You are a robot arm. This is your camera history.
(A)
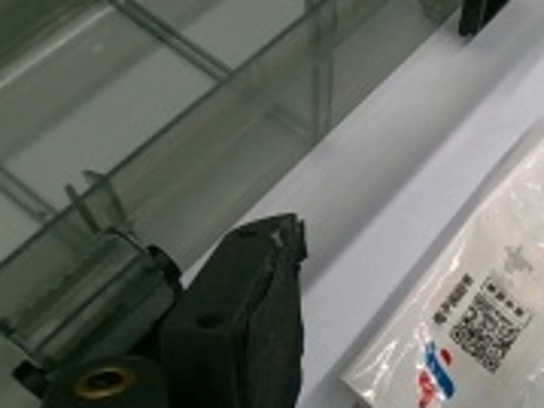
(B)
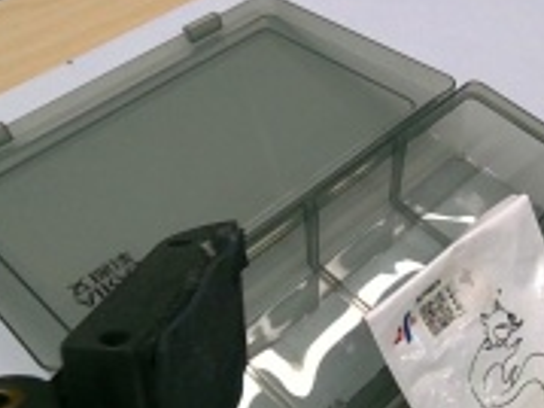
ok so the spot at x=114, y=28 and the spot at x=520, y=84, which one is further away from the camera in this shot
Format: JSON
{"answer": "spot at x=114, y=28"}
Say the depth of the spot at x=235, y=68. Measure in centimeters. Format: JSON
{"answer_cm": 34.4}
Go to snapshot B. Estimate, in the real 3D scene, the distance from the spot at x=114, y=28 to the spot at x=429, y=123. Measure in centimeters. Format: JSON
{"answer_cm": 21.3}
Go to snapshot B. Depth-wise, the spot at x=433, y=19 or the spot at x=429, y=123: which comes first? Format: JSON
{"answer": "spot at x=429, y=123"}
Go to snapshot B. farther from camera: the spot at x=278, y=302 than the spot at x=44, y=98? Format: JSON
{"answer": false}
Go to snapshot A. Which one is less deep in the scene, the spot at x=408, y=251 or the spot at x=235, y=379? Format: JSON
{"answer": "spot at x=235, y=379"}
